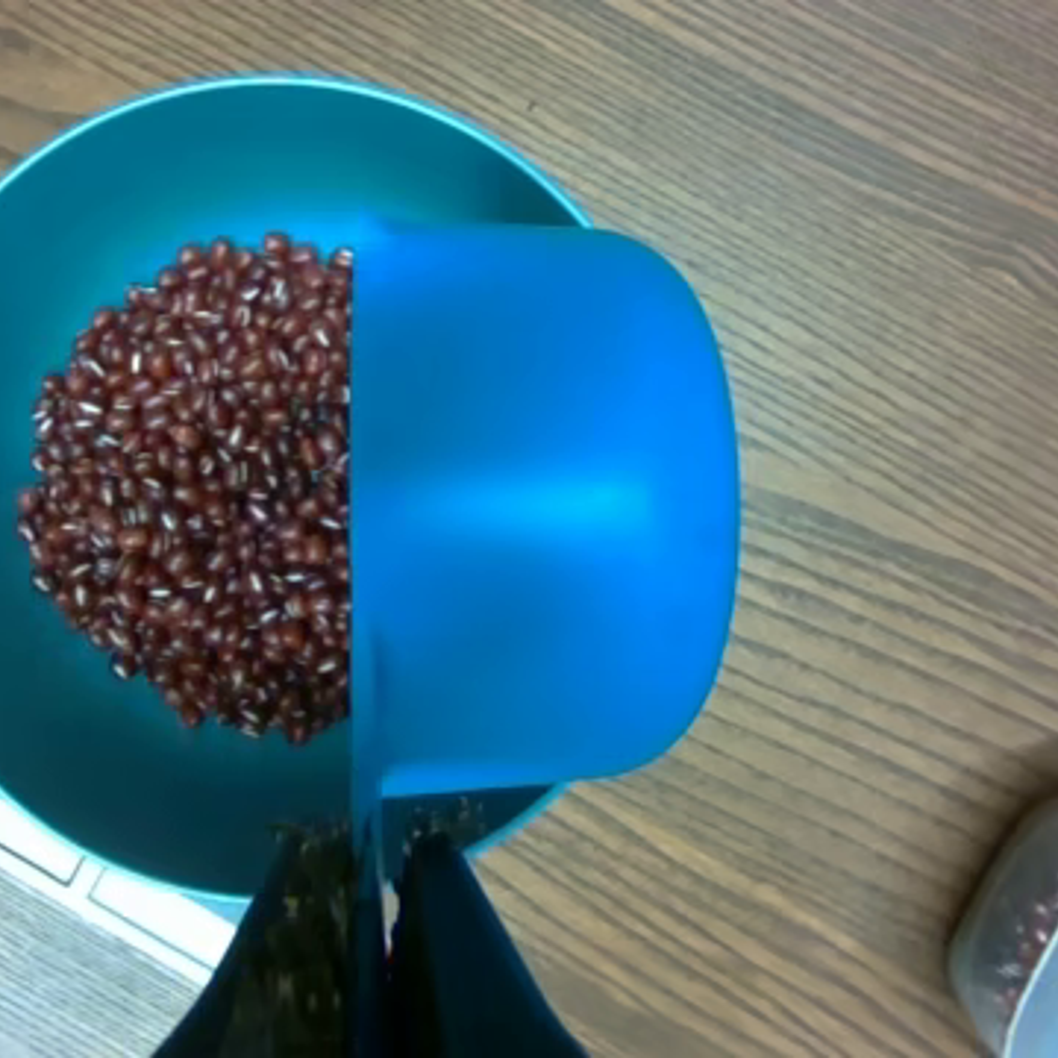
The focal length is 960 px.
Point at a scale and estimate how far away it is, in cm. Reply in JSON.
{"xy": [180, 927], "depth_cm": 28.3}
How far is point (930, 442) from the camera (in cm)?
28.8
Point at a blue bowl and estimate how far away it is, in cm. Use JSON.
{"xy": [245, 157], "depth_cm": 21.1}
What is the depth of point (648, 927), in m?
0.30
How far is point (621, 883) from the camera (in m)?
0.30
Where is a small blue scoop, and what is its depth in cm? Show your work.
Pixel: (545, 456)
Endpoints: (351, 514), (736, 514)
Apparent size = 736 − 351 = 385 px
Real size ≈ 3.7 cm
Distance = focal length × real size / apparent size = 960 × 3.7 / 385 = 9.2 cm
